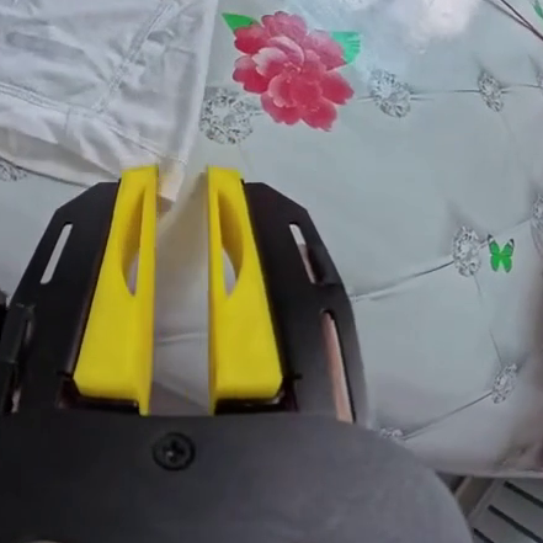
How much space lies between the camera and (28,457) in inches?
1.69

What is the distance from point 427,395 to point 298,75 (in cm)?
19.0

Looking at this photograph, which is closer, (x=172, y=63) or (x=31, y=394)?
(x=31, y=394)

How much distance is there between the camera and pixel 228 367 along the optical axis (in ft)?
0.226

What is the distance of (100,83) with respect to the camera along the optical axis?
129 mm

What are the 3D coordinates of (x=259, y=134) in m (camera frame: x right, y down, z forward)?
(-0.004, -0.063, 0.156)

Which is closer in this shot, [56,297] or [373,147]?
[56,297]

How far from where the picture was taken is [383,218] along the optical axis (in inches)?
7.03

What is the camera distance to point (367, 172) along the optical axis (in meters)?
0.175

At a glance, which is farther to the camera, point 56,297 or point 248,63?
point 248,63

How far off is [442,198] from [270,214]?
0.455ft

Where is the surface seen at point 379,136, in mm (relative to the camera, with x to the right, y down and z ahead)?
(61, -68, 178)

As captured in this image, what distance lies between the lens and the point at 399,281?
18.2 cm

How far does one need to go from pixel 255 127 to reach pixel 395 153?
0.263 feet

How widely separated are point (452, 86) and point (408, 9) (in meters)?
0.059

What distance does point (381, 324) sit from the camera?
0.589 ft

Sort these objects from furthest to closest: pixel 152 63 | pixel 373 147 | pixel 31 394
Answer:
pixel 373 147 → pixel 152 63 → pixel 31 394

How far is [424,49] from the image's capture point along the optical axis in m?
0.190

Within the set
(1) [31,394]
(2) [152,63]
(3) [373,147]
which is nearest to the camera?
(1) [31,394]

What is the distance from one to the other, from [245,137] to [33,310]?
0.400 feet

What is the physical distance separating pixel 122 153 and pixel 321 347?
116mm

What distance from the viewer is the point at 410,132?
18.5cm

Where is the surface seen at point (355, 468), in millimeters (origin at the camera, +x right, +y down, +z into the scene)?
(16, 33, 55)
